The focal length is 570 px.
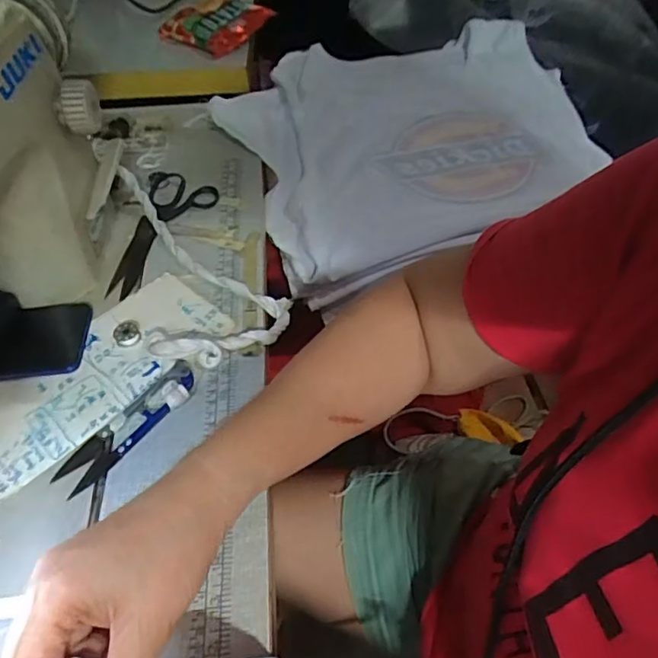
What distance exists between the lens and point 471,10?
1.216 metres

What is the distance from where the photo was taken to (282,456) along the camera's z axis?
311 millimetres

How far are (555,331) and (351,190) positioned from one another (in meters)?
0.420

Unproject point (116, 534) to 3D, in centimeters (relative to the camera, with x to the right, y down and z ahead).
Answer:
(-9.6, 9.2, 25.5)

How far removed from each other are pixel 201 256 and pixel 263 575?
0.307 m

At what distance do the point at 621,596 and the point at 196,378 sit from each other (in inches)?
12.61

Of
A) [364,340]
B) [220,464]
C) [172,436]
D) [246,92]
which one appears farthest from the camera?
[246,92]

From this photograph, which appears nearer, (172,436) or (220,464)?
(220,464)

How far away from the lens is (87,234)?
49.7 cm

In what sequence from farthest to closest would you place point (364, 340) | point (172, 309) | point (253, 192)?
point (253, 192)
point (172, 309)
point (364, 340)

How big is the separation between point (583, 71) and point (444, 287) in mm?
1043

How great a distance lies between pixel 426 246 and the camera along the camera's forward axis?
2.116ft

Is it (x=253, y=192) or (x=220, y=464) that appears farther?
(x=253, y=192)

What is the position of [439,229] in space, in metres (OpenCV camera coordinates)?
(0.128, -0.115, 0.658)

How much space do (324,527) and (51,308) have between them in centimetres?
32.6

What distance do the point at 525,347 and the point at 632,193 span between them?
105 millimetres

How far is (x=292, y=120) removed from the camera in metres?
0.732

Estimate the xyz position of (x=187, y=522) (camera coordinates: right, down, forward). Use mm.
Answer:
(-65, 89, 261)

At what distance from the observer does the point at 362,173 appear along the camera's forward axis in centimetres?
69.7

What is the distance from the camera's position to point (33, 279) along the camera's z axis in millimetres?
478

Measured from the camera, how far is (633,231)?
0.259m

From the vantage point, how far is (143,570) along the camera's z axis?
0.248 metres

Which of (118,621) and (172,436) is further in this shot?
(172,436)
